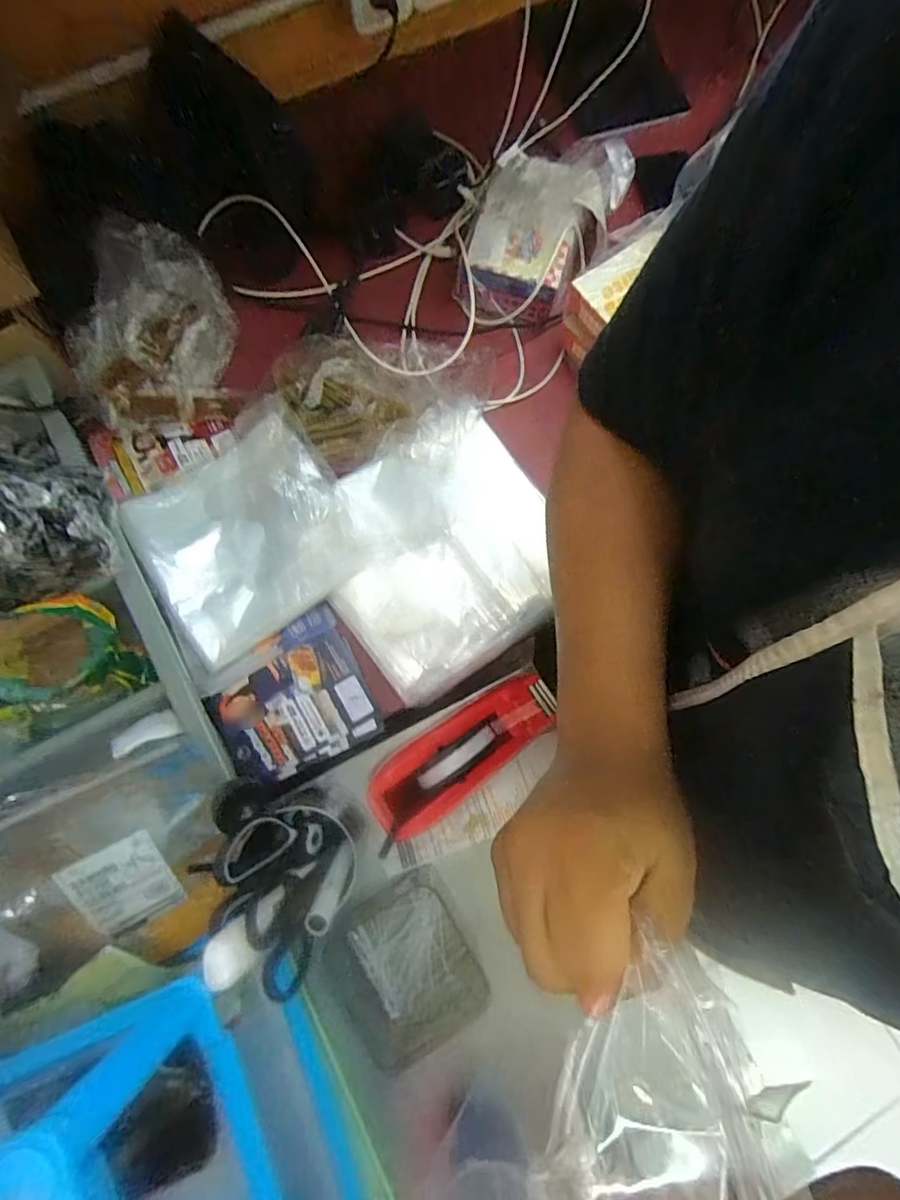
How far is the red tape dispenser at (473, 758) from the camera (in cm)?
51.6
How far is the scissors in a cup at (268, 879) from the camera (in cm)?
44.1
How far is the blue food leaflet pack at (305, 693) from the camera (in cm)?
54.8
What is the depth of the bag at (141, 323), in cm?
56.7
